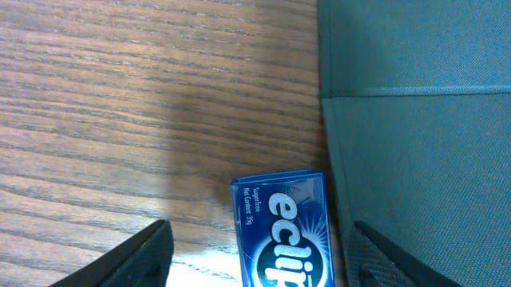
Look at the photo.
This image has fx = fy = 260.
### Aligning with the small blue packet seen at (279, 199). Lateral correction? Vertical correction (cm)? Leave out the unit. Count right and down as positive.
1.0, -0.7

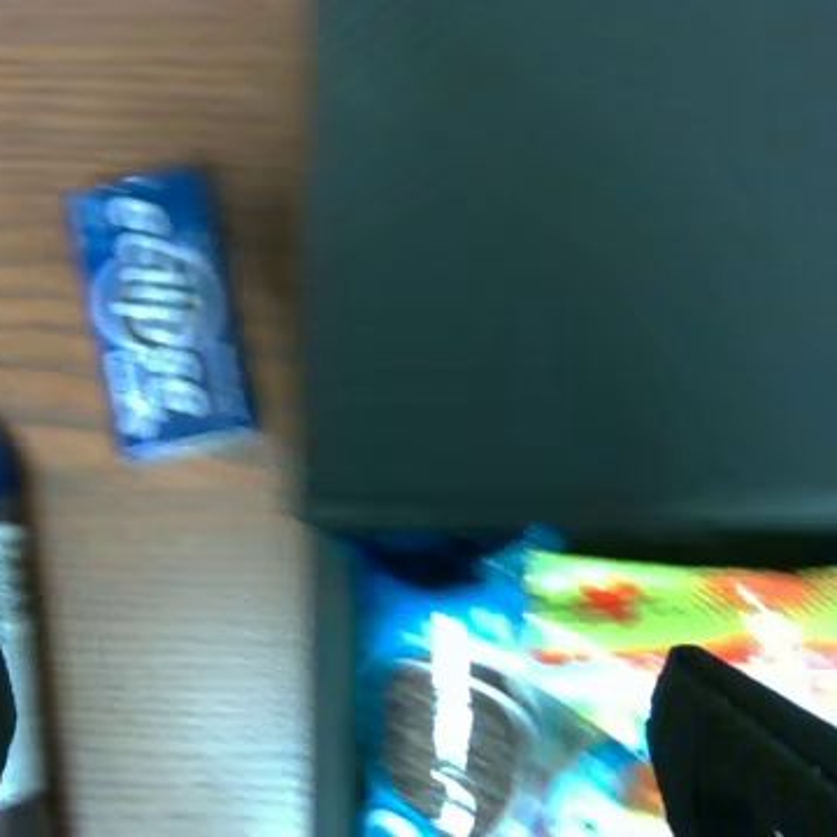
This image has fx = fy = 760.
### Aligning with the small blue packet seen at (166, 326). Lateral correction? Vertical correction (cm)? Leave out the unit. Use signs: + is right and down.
-4.3, -0.5

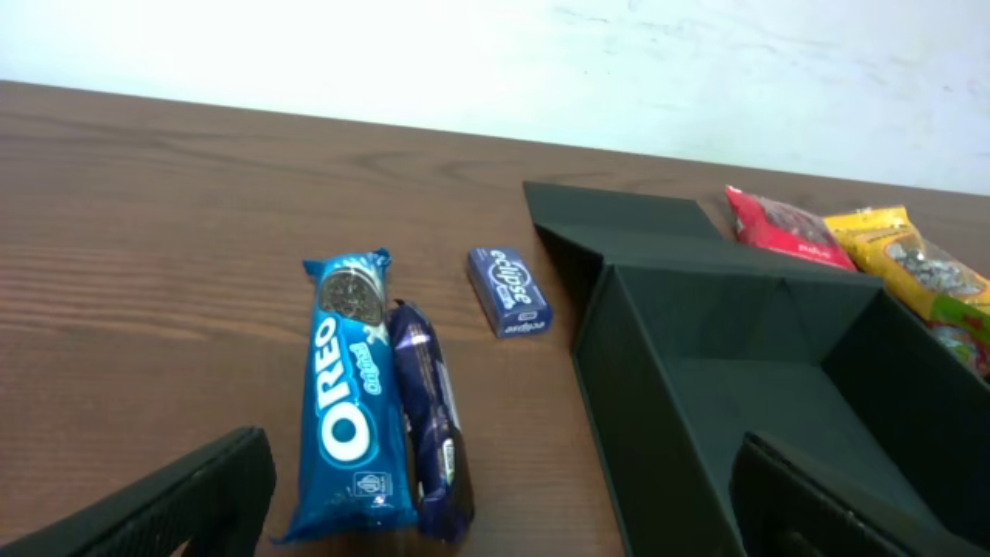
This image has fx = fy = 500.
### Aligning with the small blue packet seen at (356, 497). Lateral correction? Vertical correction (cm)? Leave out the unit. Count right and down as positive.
-5.9, 10.2

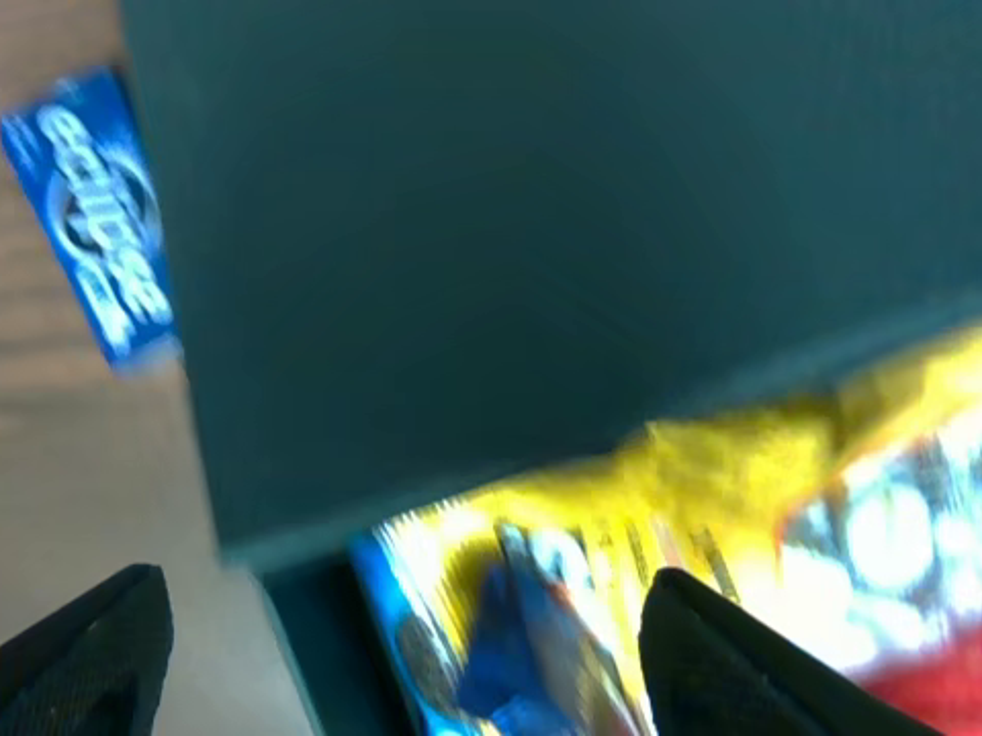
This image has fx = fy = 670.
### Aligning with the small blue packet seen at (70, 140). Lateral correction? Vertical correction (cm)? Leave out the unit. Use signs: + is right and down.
-8.9, -4.9

